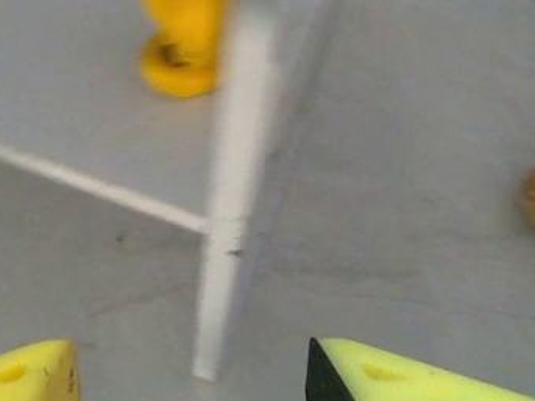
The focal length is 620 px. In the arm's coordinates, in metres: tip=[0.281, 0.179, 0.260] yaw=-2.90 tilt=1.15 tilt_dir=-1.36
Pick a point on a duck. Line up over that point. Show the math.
Duck: at (180, 21)
Spot straight below the gripper: below the image
Gap right in the image ≈ 0.000 m
Gap up in the image ≈ 0.132 m
Image right, in the arm's axes = (cos(yaw), sin(yaw)) = (cos(-2.90), sin(-2.90)) = (-0.971, -0.239)
Image up, in the arm's axes = (-sin(yaw), cos(yaw)) = (0.239, -0.971)
Move = gap right * image right + gap up * image up = 0.000 * (-0.971, -0.239) + 0.132 * (0.239, -0.971) = (0.032, -0.128) m
New position = tip + move = (0.281, 0.179) + (0.032, -0.128) = (0.313, 0.051) m
Length of the move = sqrt(0.032^2 + (-0.128)^2) = 0.132 m
Lined up before the move (within 0.02 m)? 0.132 >= 0.02, so no
